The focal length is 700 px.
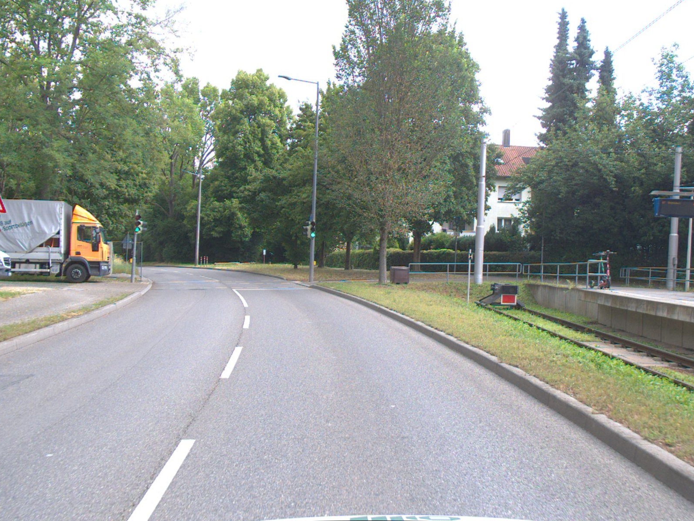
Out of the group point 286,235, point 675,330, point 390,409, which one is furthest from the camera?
point 286,235

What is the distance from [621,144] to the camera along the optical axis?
120 feet

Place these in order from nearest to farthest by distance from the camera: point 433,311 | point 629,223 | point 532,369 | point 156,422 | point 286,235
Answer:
point 156,422, point 532,369, point 433,311, point 629,223, point 286,235

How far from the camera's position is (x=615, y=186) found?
126ft

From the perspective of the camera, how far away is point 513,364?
9075mm

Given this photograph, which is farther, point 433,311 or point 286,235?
point 286,235

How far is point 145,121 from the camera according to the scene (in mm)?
36226

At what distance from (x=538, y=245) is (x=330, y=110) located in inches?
822

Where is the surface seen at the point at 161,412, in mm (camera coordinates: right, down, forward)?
(-1835, 1435, 7007)

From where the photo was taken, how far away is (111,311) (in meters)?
18.5

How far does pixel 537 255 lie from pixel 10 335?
34.4 m

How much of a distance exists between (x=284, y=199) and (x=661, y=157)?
22674 mm

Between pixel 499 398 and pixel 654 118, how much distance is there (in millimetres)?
35900

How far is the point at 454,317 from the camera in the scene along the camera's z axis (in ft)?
49.7

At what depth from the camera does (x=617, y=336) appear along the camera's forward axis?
18.1 m

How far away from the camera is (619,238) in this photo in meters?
39.4

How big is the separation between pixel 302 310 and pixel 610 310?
1004 centimetres

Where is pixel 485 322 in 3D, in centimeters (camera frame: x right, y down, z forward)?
(287, 122, 1446)

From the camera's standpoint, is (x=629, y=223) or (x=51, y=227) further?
(x=629, y=223)

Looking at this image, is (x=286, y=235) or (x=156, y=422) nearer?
(x=156, y=422)

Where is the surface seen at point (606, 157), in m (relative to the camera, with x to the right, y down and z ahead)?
(13.64, -5.17, 36.39)

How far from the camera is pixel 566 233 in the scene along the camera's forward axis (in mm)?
39048

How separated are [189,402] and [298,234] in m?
37.1
